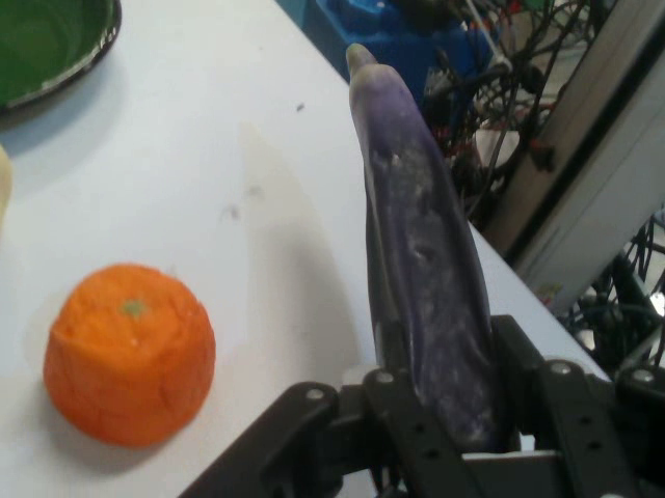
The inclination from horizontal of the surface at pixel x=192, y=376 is 77°.
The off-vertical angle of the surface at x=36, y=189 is 90°.
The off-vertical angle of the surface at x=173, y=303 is 79°.
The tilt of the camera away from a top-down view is 43°.
